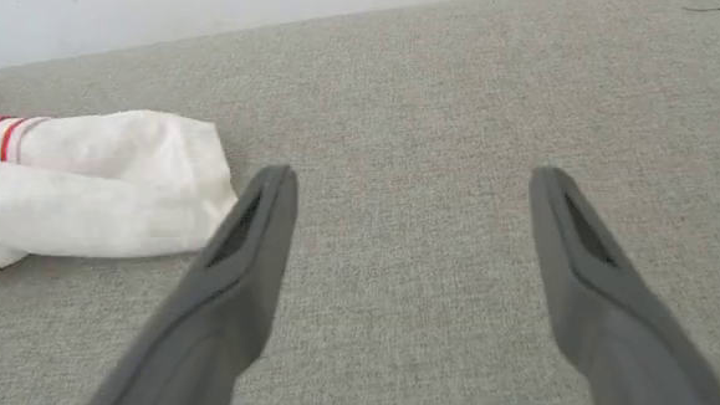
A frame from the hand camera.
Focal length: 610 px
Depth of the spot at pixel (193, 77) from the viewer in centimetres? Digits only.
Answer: 35.4
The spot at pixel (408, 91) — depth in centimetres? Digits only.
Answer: 29.9
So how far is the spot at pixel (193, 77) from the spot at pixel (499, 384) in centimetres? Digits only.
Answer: 24.9
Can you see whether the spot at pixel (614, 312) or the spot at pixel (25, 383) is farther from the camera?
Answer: spot at pixel (25, 383)
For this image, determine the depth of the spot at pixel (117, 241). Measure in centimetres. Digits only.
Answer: 23.9
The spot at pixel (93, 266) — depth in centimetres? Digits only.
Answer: 24.8
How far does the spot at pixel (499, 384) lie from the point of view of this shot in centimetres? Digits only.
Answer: 18.7
